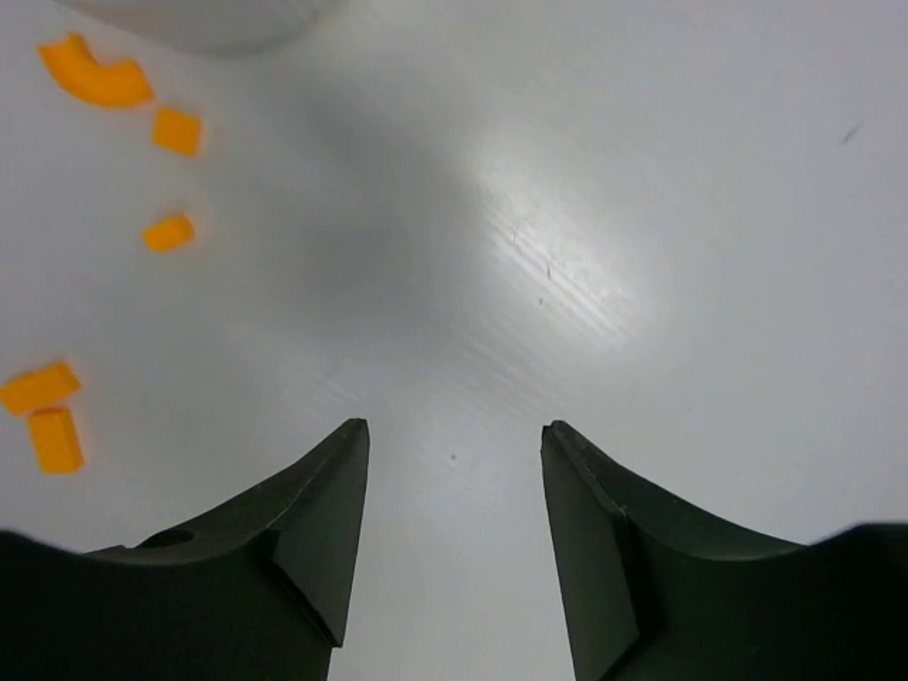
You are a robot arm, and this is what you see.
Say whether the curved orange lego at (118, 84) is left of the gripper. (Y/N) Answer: Y
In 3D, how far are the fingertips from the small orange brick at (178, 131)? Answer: I estimate 18.3 cm.
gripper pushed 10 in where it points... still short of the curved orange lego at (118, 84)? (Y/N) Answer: N
